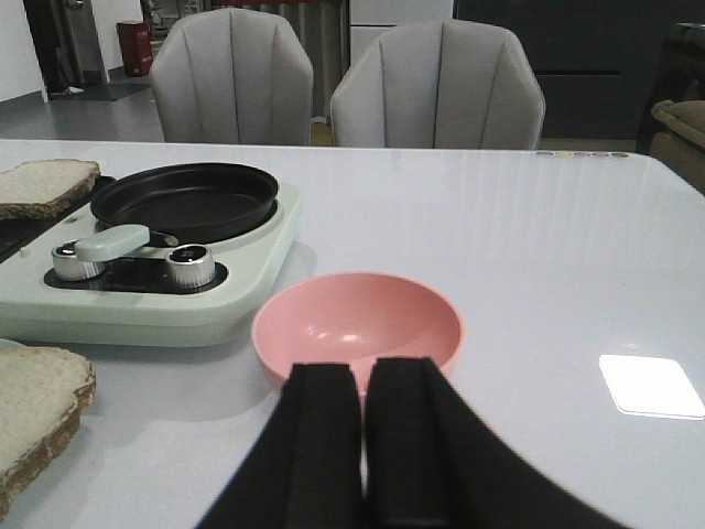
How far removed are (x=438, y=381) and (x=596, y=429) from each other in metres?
0.287

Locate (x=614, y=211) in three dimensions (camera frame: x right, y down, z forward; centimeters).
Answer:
(31.1, -4.8, 64.4)

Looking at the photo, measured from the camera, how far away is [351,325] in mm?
396

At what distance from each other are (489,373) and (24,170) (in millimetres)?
518

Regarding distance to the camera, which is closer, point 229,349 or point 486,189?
point 229,349

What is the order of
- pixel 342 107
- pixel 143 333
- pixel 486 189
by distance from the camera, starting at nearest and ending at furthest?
pixel 143 333
pixel 486 189
pixel 342 107

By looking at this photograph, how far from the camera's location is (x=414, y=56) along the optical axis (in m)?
1.282

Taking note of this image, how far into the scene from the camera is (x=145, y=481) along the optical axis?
1.007 feet

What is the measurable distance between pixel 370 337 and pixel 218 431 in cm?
12.1

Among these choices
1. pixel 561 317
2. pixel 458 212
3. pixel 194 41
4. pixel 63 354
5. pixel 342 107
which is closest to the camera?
pixel 63 354

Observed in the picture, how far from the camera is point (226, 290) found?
37.9 cm

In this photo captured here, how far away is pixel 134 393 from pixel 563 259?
0.402 metres

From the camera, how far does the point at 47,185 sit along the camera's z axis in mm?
541

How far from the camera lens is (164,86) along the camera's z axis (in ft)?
5.307

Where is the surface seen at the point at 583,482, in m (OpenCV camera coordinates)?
(0.129, 0.127, 0.302)

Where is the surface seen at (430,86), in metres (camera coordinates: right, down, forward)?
(0.191, -0.393, 1.294)

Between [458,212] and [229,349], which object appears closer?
[229,349]

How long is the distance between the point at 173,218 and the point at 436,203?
32.2cm

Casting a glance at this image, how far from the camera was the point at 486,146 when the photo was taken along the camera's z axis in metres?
1.250

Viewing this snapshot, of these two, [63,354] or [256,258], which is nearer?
[63,354]

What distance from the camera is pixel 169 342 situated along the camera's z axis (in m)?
0.377

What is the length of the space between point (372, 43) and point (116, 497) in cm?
117.5

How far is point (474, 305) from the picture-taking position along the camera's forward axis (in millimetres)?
464
